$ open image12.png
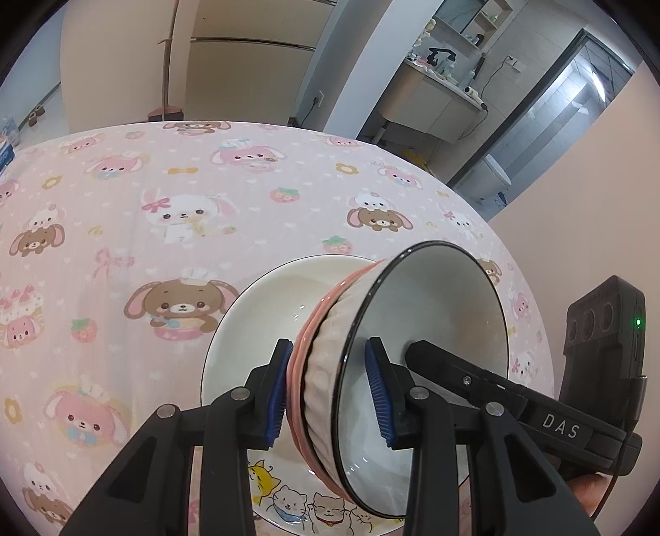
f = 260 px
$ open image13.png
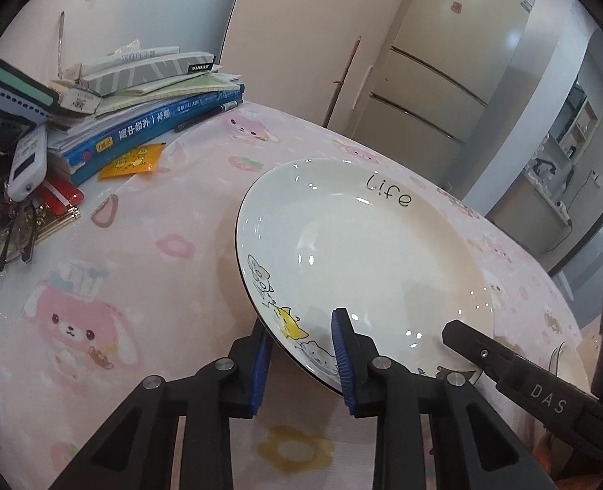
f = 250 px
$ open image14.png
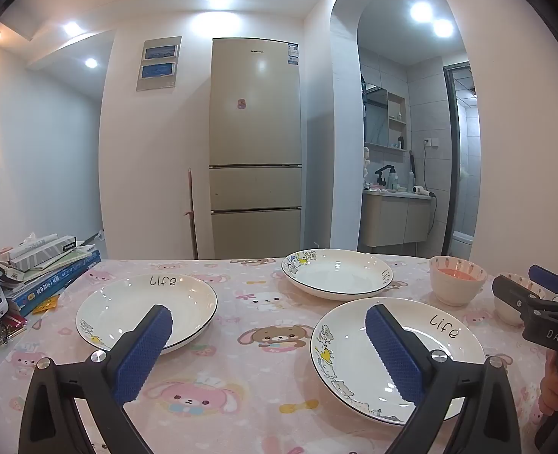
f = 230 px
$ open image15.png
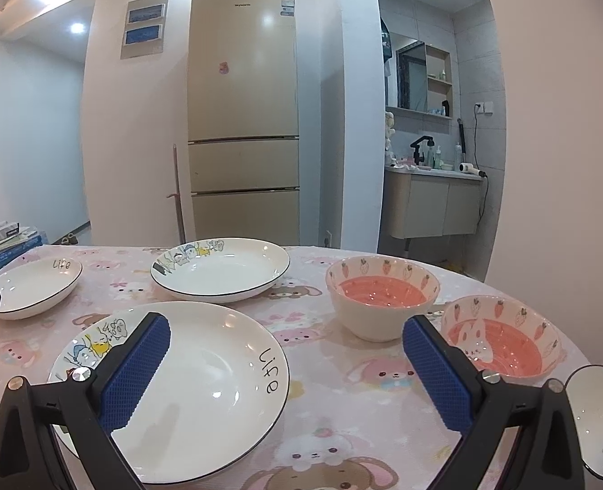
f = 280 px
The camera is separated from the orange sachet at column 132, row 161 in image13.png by 17.6 cm.
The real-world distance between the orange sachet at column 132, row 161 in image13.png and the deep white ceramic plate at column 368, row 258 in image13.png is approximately 21.9 cm.
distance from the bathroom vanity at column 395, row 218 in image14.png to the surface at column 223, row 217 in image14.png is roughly 129.6 cm
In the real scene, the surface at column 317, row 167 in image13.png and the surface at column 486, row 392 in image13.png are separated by 23.8 cm, point to point.
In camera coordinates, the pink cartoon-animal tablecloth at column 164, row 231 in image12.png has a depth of 19.6 cm.
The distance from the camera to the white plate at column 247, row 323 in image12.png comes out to 15.0 cm.
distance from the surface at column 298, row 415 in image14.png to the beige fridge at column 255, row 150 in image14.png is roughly 123.4 cm
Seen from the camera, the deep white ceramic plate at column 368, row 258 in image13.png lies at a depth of 17.8 cm.
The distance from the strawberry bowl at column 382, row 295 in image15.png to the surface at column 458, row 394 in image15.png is 27.1 cm.
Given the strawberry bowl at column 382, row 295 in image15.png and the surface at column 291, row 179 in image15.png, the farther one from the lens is the surface at column 291, row 179 in image15.png.
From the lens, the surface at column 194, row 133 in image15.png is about 113.9 cm away.
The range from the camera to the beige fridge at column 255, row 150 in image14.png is 122.8 cm.
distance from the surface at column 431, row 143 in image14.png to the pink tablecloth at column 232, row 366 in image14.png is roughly 245.8 cm
